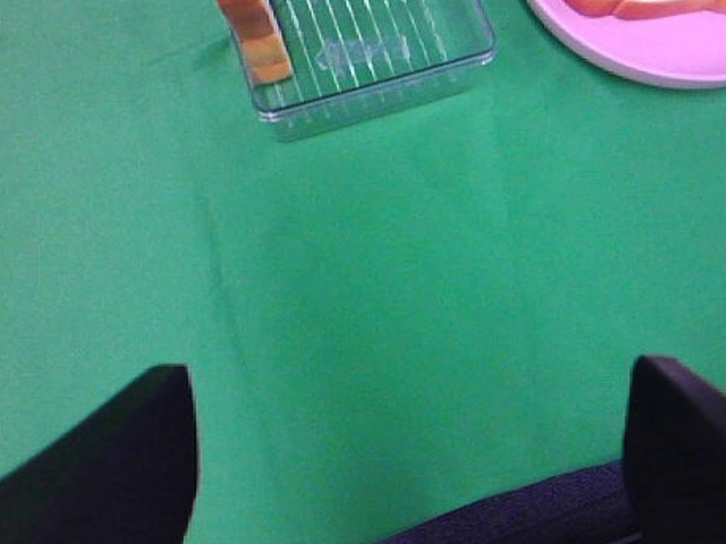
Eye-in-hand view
<question>Could you estimate how far the surface at (81, 37) is from the camera?
a) 17.9 inches b) 73.7 inches c) 36.3 inches</question>
<answer>a)</answer>
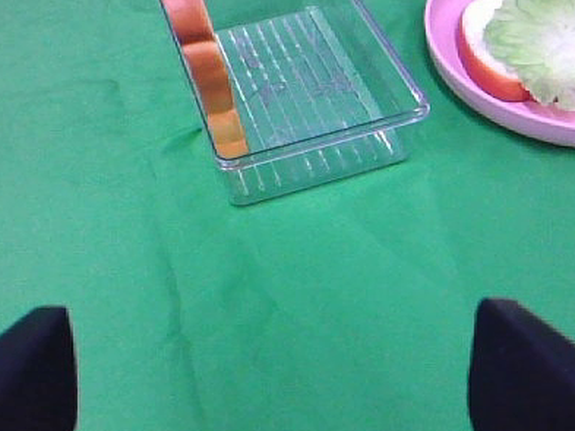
<question>Could you estimate how far the surface at (448, 309) is from the camera?
a) 23.2 inches b) 15.8 inches</question>
<answer>b)</answer>
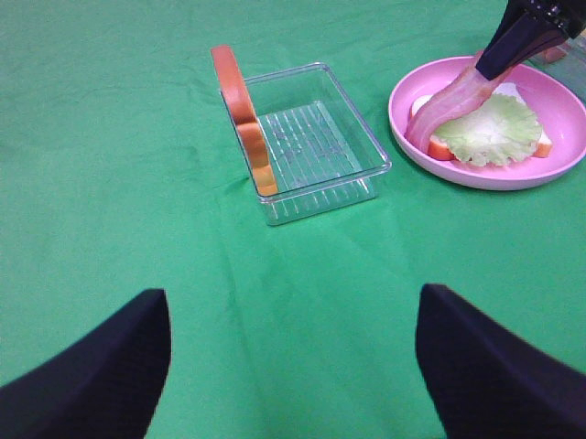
<question>Could you estimate how far the surface at (145, 254) is from the camera?
a) 17.0 inches b) 9.1 inches</question>
<answer>a)</answer>
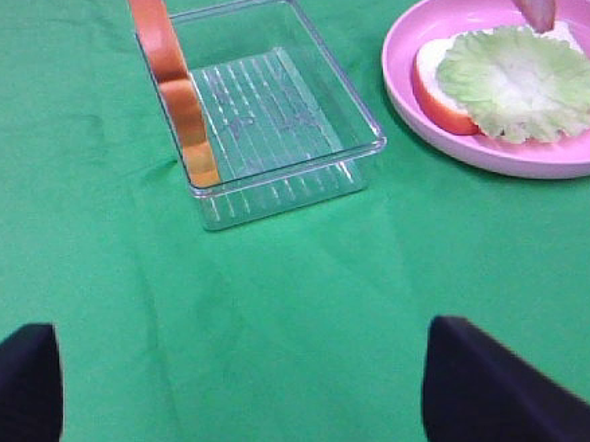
<question>Could you estimate how far the surface at (522, 175) is from the camera?
a) 12.7 inches b) 18.4 inches c) 38.3 inches d) 26.5 inches</question>
<answer>b)</answer>
